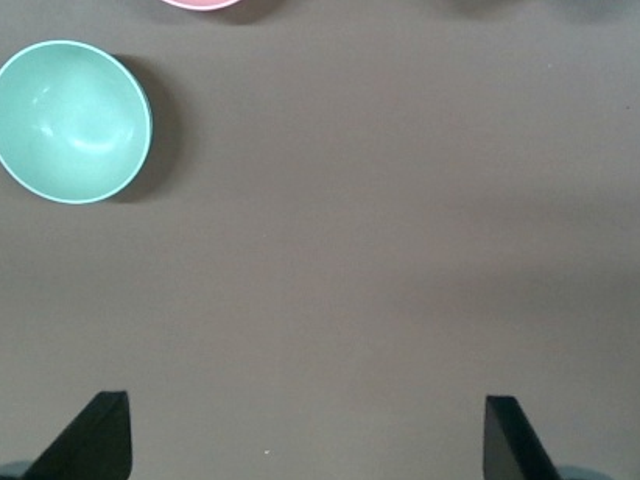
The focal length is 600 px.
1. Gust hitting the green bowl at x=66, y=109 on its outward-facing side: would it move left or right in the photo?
right
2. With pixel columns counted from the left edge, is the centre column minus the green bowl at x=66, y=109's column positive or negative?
positive
